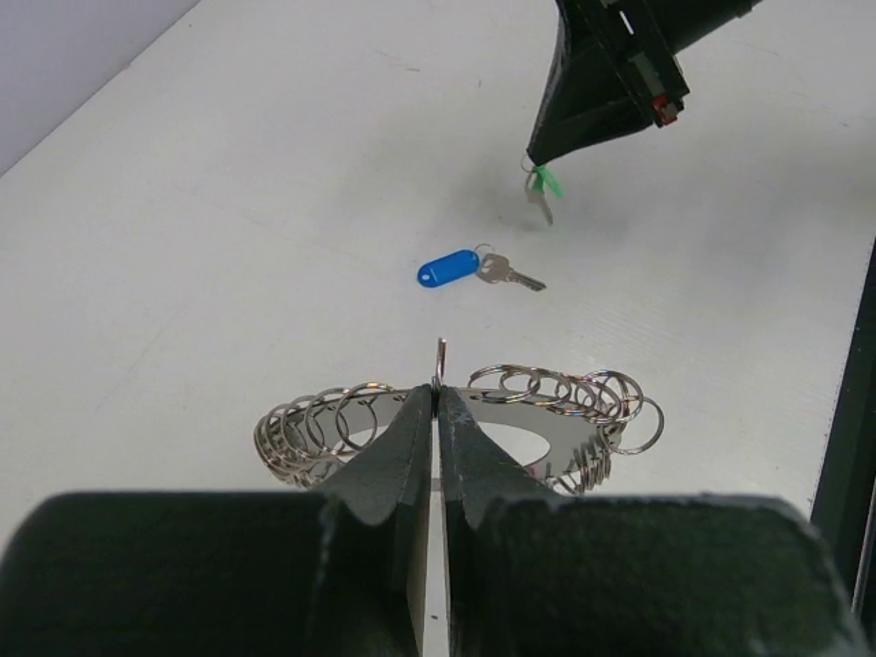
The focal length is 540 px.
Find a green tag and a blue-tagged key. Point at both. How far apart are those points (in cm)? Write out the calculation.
Green tag: pixel (539, 185), depth ~ 41.6 cm
Blue-tagged key: pixel (440, 273), depth ~ 40.4 cm
Offset in the image plane ~ 10.4 cm
Depth offset = 41.6 - 40.4 = 1.2 cm
Total distance = sqrt(offset in the image plane**2 + depth offset**2) = sqrt(10.4**2 + 1.2**2) = 10.5 cm
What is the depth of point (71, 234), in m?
0.45
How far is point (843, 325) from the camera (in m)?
0.37
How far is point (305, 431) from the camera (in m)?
0.19
